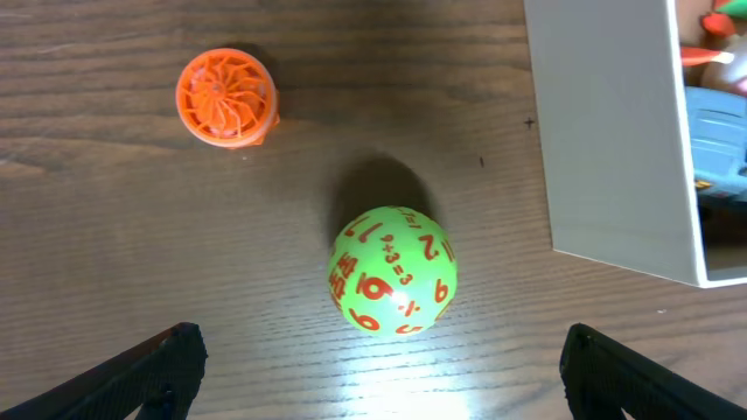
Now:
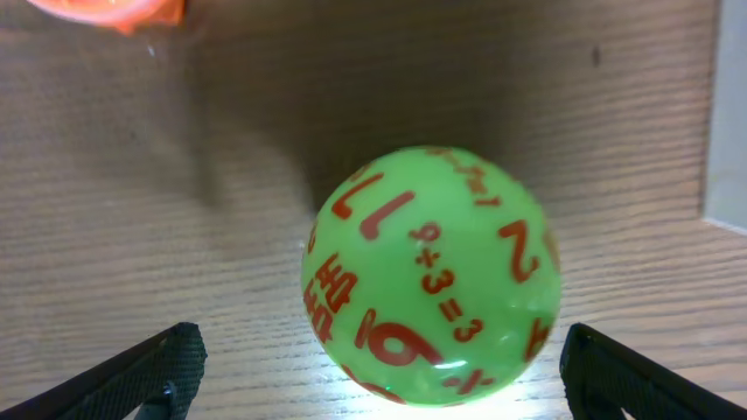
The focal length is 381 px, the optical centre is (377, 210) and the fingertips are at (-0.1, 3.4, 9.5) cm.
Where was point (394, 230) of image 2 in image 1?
[373, 238]
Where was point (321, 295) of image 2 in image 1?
[339, 272]
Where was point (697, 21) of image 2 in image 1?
[530, 145]
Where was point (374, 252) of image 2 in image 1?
[364, 247]
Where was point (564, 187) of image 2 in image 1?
[472, 232]
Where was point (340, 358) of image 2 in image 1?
[348, 304]
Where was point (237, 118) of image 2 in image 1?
[288, 192]
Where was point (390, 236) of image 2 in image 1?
[371, 240]
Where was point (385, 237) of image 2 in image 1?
[369, 241]
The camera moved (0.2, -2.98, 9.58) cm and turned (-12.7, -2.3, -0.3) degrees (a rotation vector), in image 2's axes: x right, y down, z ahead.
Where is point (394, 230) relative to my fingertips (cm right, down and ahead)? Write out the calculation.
In image 1: (373, 238)
Lens distortion: small
With the camera's turn undone = (373, 238) rotated by (12.7, 2.3, 0.3) degrees = (388, 153)
Disparity in y = 153 - 230 = -77 px
Pixels from centre = 153 - 210 = -57 px
Depth = (focal length * move down - pixels from centre * move ahead) / disparity = (381 * (-2.98) - (-57) * 9.58) / (-77) = (-1135.38 - (-546.06)) / (-77) = -589.32 / (-77) = 7.7 cm
Right of the camera = (x - centre x) * depth / focal length = (394 - 377) * 7.7 / 381 = 0.3 cm
Down from the camera = (y - centre y) * depth / focal length = (230 - 210) * 7.7 / 381 = 0.4 cm
From the fingertips = (right, down, depth) - fingertips = (0.3, 0.4, 7.7) - (-0.1, 3.4, 9.5) = (0.4, -3.0, -1.8) cm
Between the fingers? no
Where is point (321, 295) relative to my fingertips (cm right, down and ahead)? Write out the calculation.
In image 1: (339, 272)
Lens distortion: small
With the camera's turn undone = (339, 272) rotated by (12.7, 2.3, 0.3) degrees = (355, 187)
Disparity in y = 187 - 295 = -108 px
Pixels from centre = 187 - 210 = -23 px
Depth = (focal length * move down - pixels from centre * move ahead) / disparity = (381 * (-2.98) - (-23) * 9.58) / (-108) = (-1135.38 - (-220.34)) / (-108) = -915.04 / (-108) = 8.5 cm
Right of the camera = (x - centre x) * depth / focal length = (321 - 377) * 8.5 / 381 = -1.2 cm
Down from the camera = (y - centre y) * depth / focal length = (295 - 210) * 8.5 / 381 = 1.9 cm
From the fingertips = (right, down, depth) - fingertips = (-1.2, 1.9, 8.5) - (-0.1, 3.4, 9.5) = (-1.1, -1.5, -1.0) cm
Between the fingers? maybe
